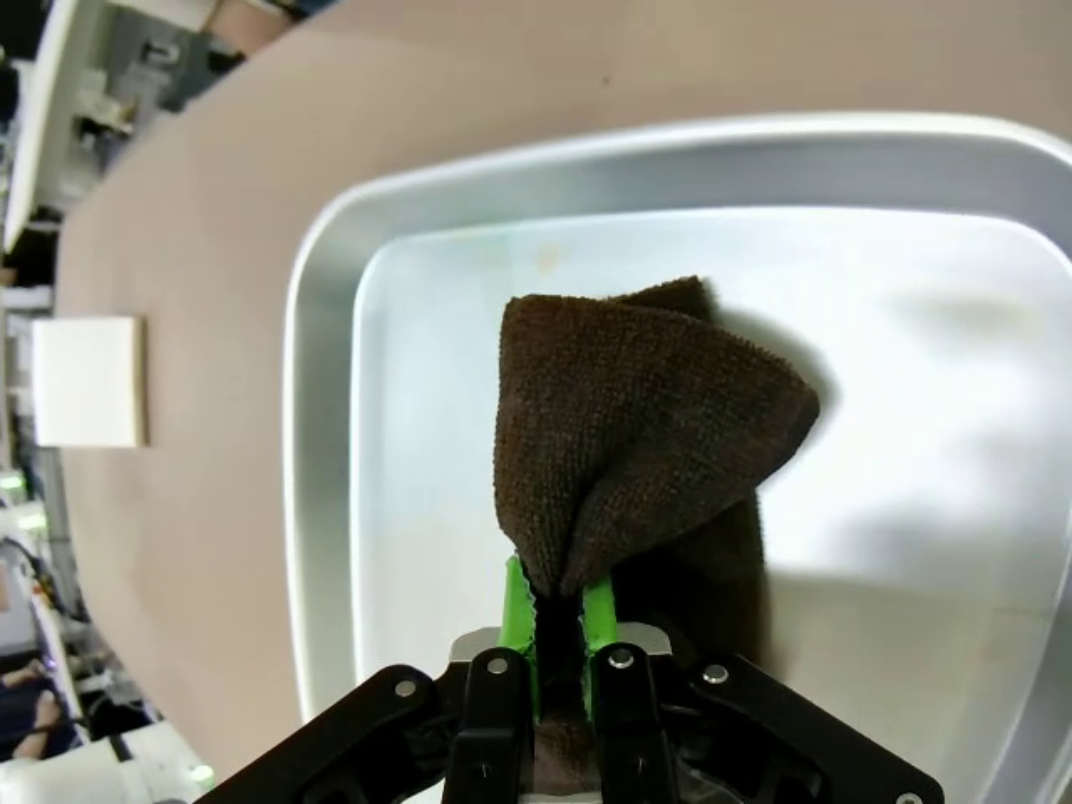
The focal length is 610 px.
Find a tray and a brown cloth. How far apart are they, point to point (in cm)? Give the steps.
Tray: pixel (891, 250), depth ≈ 13.7 cm
Brown cloth: pixel (645, 419), depth ≈ 12.9 cm
Gap in the image plane ≈ 8.2 cm
Depth gap = 13.7 - 12.9 = 0.8 cm
Total distance = √(gap in the image plane² + depth gap²) = √(8.2² + 0.8²) = 8.2 cm
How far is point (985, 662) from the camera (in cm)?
12.5
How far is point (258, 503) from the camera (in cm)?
32.7
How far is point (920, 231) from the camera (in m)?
0.132
